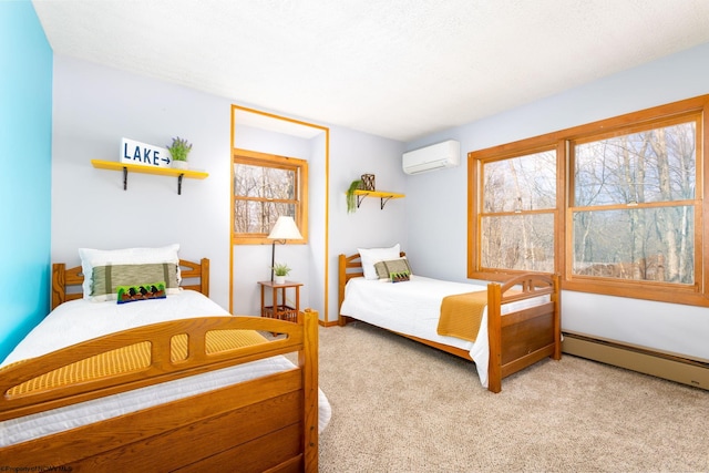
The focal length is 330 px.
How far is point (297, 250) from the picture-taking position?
4250 mm

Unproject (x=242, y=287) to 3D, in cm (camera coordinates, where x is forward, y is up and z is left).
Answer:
(380, -58, 129)

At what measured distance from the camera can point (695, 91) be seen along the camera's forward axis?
8.09 ft

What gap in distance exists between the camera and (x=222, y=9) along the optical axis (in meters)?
2.06

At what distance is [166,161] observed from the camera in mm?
2889

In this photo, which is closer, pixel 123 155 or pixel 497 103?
pixel 123 155

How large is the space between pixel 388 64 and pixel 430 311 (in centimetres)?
211

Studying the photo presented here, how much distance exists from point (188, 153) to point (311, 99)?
1.30m

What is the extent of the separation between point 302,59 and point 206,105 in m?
1.19

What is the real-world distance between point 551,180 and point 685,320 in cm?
158

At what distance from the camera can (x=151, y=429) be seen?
3.61ft

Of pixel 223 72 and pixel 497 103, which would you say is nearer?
pixel 223 72

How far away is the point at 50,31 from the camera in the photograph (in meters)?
2.30

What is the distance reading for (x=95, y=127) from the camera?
2707mm

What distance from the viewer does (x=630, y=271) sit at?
2863 mm

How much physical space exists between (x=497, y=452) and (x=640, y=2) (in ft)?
8.87

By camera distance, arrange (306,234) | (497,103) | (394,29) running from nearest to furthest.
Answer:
(394,29), (497,103), (306,234)

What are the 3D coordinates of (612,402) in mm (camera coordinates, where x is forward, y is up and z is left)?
(2209, -1107, -1716)

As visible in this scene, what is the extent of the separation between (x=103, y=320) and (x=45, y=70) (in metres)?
1.91

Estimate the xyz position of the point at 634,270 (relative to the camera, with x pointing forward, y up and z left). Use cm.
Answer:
(285, -29, -240)

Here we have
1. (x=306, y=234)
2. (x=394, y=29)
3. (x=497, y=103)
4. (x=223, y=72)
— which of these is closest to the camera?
(x=394, y=29)

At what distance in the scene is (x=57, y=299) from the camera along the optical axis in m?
2.49

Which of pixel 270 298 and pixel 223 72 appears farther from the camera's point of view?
pixel 270 298
